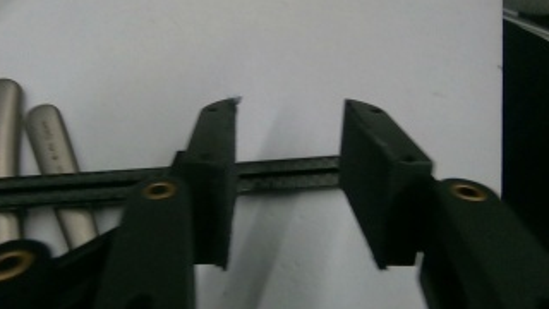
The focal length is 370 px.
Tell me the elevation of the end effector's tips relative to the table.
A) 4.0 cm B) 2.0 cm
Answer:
A
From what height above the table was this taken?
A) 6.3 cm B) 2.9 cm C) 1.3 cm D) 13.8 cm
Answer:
D
